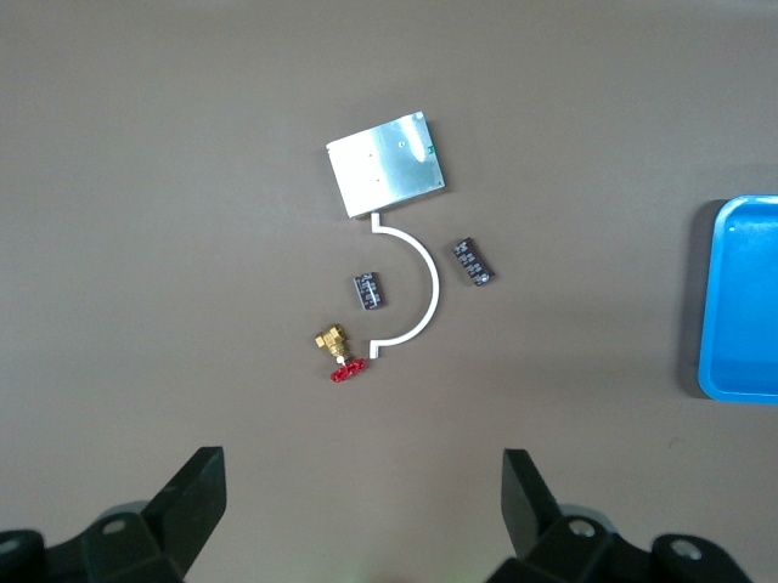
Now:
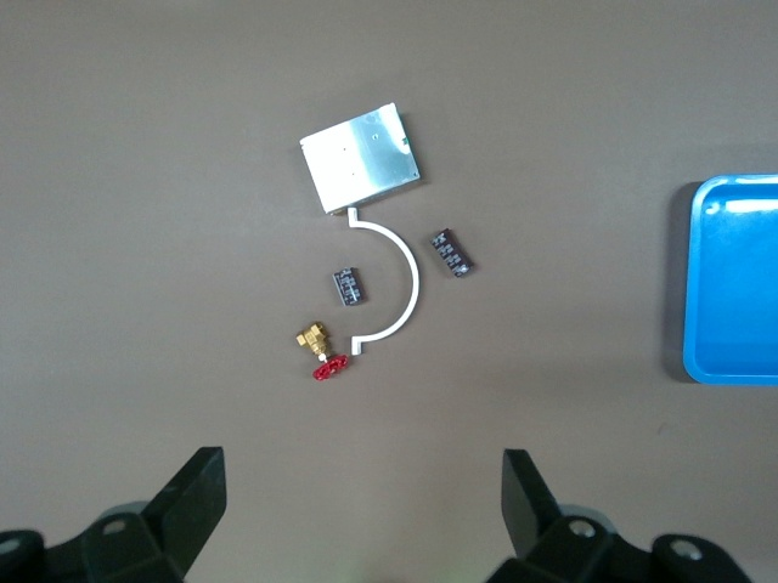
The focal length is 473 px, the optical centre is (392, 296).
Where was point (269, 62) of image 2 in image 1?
[297, 65]
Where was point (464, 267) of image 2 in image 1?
[485, 277]
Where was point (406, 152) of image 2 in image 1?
[432, 161]
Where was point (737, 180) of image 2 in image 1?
[761, 199]
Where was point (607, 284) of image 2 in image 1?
[625, 298]
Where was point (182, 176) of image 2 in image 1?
[207, 175]
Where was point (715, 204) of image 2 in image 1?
[738, 223]
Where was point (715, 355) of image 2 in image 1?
[730, 372]
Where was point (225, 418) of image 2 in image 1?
[241, 415]
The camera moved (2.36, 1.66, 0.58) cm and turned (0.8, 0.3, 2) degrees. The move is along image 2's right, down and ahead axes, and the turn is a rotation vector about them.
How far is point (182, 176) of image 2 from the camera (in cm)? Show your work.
Same point in image 1: (207, 175)
Lens distortion: small
With the camera's turn undone = (207, 175) rotated by (-0.8, -0.3, -2) degrees = (201, 188)
Disparity in x = 201 - 182 = 19 px
Pixels from centre = 201 - 392 = -191 px
Depth = (focal length * move right - pixels from centre * move ahead) / disparity = (473 * 2.36 - (-191) * 0.58) / 19 = (1116.28 - (-110.78)) / 19 = 1227.06 / 19 = 64.6 cm
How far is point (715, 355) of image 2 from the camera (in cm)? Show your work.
Same point in image 1: (730, 372)
Lens distortion: small
With the camera's turn undone = (730, 372) rotated by (-0.8, -0.3, -2) degrees = (730, 367)
Disparity in x = 730 - 715 = 15 px
Pixels from centre = 730 - 392 = 338 px
Depth = (focal length * move right - pixels from centre * move ahead) / disparity = (473 * 2.36 - 338 * 0.58) / 15 = (1116.28 - 196.04) / 15 = 920.24 / 15 = 61.3 cm
